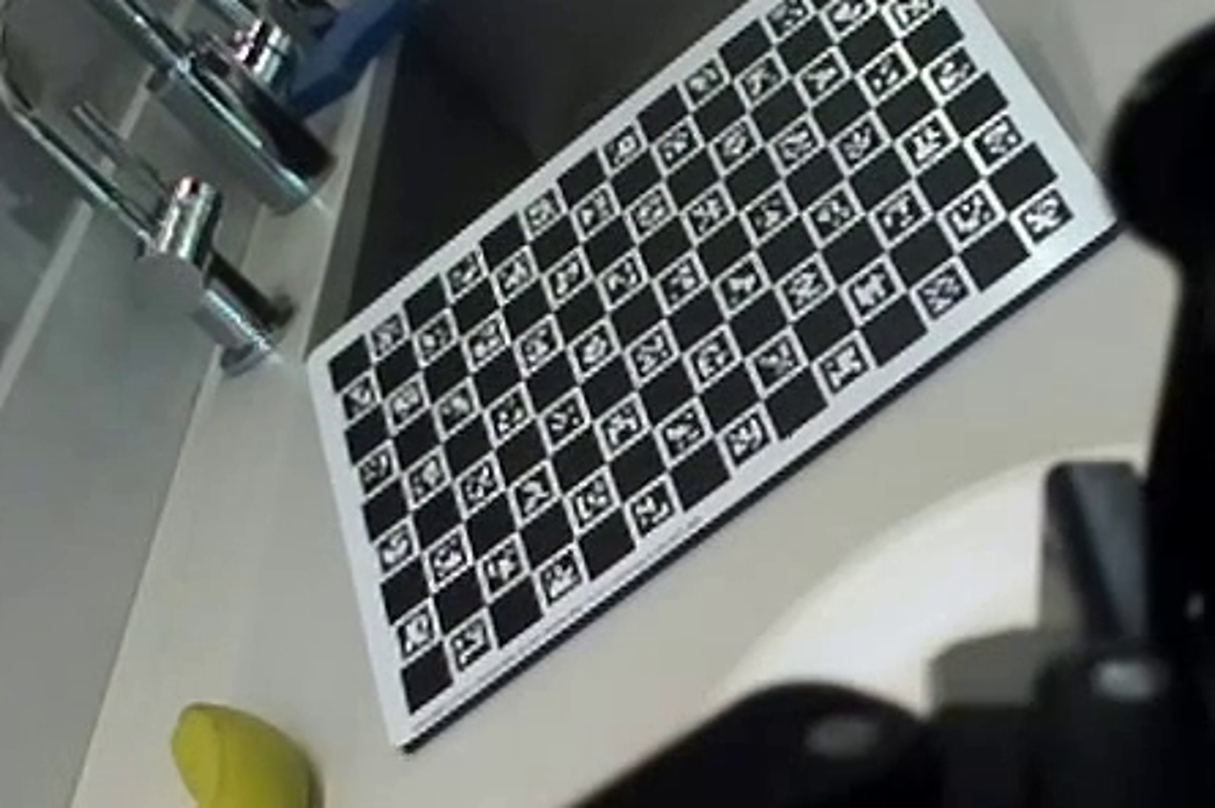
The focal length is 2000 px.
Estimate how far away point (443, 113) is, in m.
1.432
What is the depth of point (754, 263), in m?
0.700
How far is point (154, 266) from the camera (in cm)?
107.8
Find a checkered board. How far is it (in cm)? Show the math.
Pixel: (722, 301)
Endpoints: (348, 547), (1009, 59)
Size in the image = √((1009 - 348)² + (547 - 59)²) = 822 px
Real size ≈ 29.7 cm
Distance = focal length · real size / size in the image = 2000 · 29.7 / 822 = 72.3 cm
